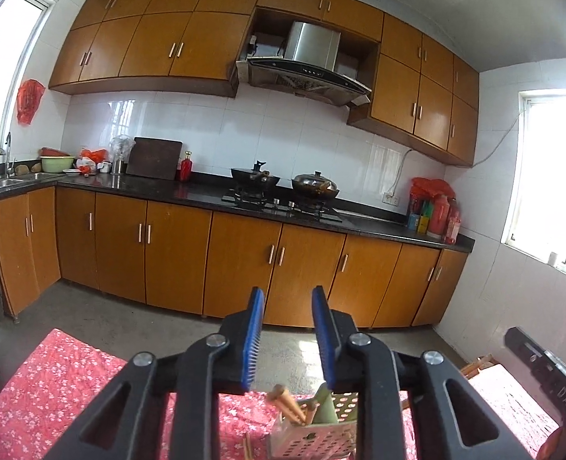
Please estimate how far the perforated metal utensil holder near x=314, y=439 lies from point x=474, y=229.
2.07 m

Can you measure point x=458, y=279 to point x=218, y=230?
Looks like 1.90 m.

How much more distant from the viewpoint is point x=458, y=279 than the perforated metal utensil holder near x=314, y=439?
Point x=458, y=279 sits 1.43 m further back.

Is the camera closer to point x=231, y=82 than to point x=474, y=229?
yes

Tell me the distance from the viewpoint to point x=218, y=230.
Its depth is about 1.28 m.

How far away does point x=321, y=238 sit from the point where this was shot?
Its depth is about 1.37 m.

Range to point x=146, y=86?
Approximately 1.39 m.

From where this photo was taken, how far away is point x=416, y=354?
Looks like 1.43 m.

